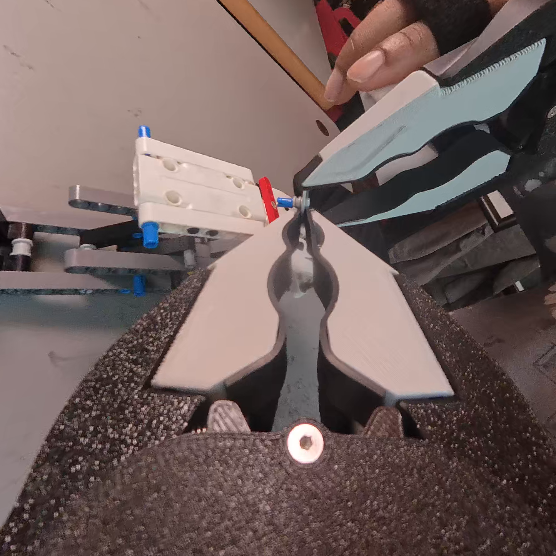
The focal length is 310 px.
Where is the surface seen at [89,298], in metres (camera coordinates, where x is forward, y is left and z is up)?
(0.167, 0.093, -0.008)

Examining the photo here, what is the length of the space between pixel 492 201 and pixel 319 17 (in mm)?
827

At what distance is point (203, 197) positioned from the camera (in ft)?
0.426

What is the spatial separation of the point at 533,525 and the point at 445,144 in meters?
0.155

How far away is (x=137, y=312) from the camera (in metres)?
0.181

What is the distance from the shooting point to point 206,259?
169 mm

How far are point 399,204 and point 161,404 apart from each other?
0.425 ft

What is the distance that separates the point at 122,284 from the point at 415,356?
143 mm

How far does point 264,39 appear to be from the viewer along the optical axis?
478 millimetres

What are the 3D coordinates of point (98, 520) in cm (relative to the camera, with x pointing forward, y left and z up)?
(5.0, 2.4, -3.3)

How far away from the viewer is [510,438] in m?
0.057

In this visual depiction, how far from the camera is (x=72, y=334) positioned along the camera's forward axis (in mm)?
157

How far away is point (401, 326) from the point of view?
0.255ft

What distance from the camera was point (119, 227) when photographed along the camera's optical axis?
0.509 feet

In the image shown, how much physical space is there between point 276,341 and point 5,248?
0.467 ft

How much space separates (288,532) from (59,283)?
146mm

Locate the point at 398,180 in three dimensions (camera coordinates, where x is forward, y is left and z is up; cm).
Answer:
(14.6, -6.1, 5.0)

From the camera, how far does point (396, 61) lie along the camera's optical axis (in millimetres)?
111
